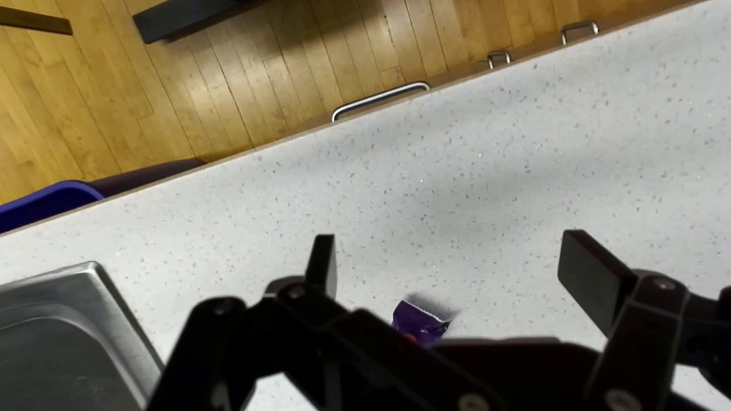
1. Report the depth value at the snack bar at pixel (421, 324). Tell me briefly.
Measured from the camera, the snack bar at pixel (421, 324) is 346 mm away.
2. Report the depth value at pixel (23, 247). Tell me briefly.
Measured from the camera, pixel (23, 247) is 355 mm away.
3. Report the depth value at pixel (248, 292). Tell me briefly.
Measured from the camera, pixel (248, 292) is 358 mm away.
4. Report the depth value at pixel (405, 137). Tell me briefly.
Measured from the camera, pixel (405, 137) is 311 mm away.
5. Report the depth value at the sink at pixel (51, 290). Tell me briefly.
Measured from the camera, the sink at pixel (51, 290) is 362 mm away.
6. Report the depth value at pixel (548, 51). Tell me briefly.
Measured from the camera, pixel (548, 51) is 296 mm away.
